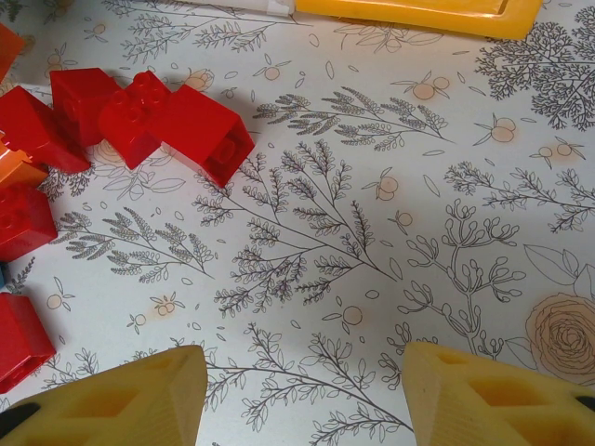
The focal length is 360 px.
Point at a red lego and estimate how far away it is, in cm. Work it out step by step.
Pixel: (28, 228)
Endpoints: (28, 186), (28, 252)
Size in the image = 252 - 186 = 66 px
True size ≈ 3.7 cm
Depth = focal length · true size / size in the image = 360 · 3.7 / 66 = 20.2 cm
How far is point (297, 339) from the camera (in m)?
0.174
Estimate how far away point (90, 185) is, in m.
0.213
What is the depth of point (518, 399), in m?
0.070
